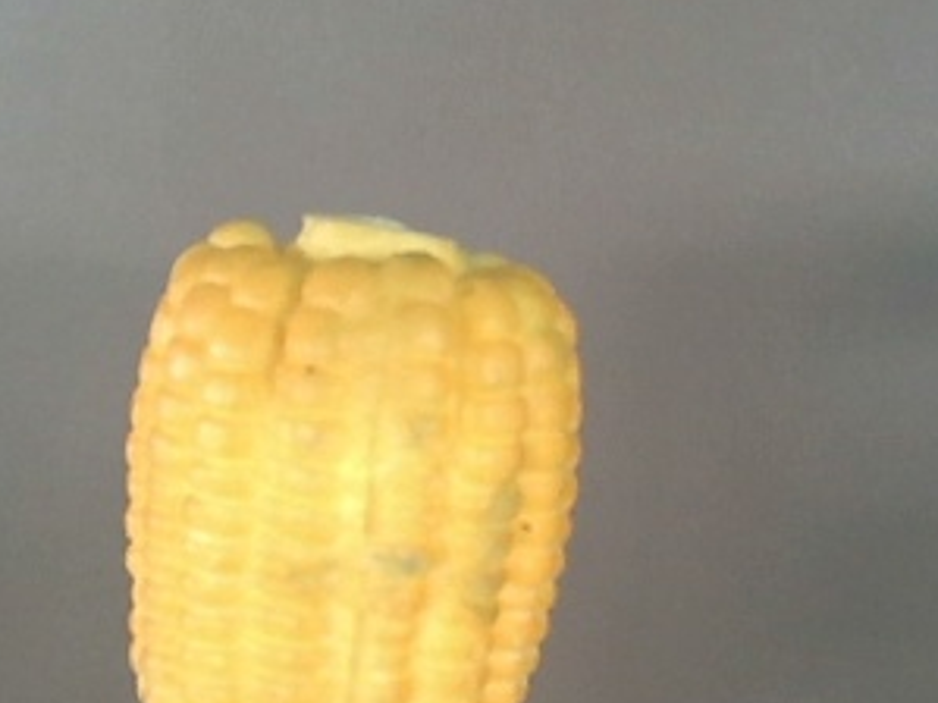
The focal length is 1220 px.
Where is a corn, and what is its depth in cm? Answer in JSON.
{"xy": [356, 415], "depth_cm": 11.9}
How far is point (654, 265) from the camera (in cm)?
31.5
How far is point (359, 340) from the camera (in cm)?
12.0
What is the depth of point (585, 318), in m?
0.320
